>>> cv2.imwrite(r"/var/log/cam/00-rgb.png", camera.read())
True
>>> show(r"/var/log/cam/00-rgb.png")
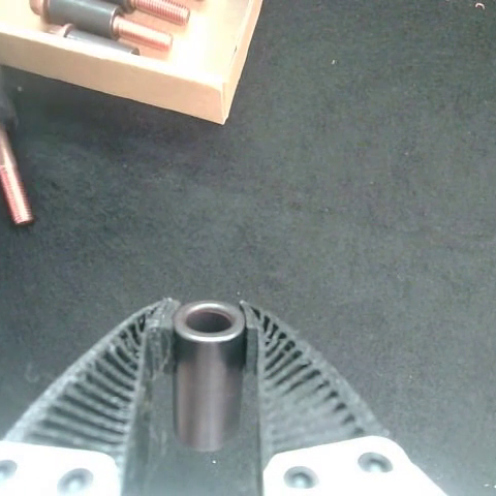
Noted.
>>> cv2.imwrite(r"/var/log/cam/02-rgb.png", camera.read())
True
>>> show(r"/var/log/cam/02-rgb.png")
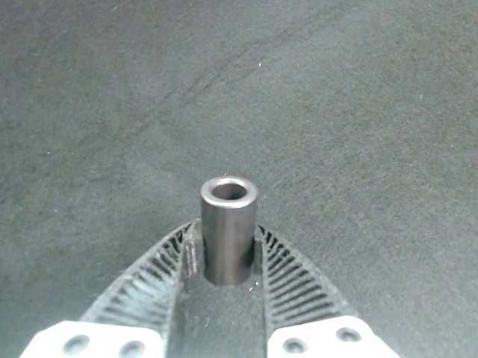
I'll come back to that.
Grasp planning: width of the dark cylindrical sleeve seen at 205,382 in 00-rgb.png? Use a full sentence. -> Measured across, the dark cylindrical sleeve seen at 205,382 in 00-rgb.png comes to 1.8 centimeters.
